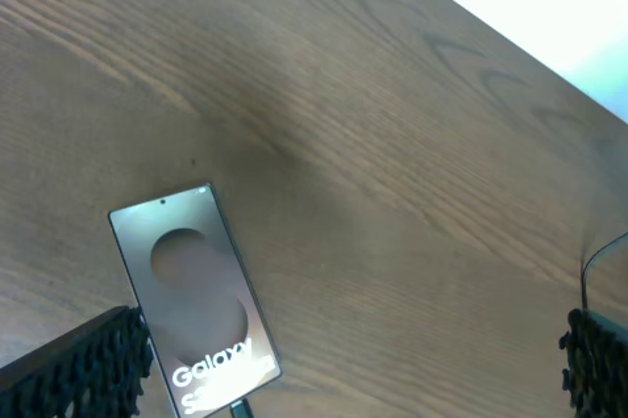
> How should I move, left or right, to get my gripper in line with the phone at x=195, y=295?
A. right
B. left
B.
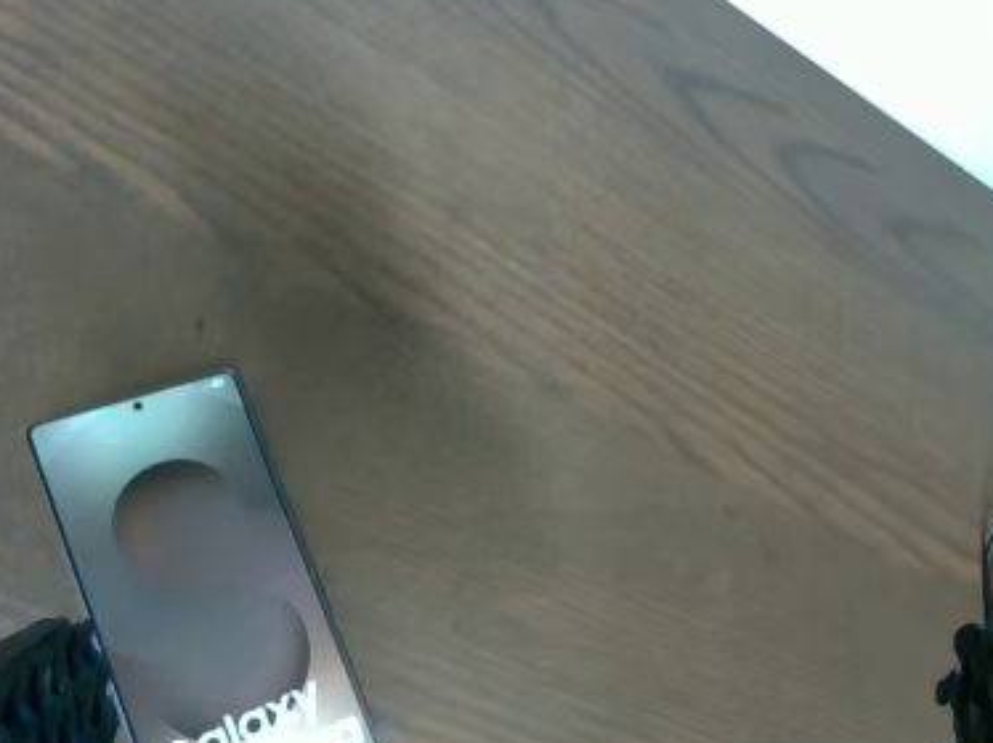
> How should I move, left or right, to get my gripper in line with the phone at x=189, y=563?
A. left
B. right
A.
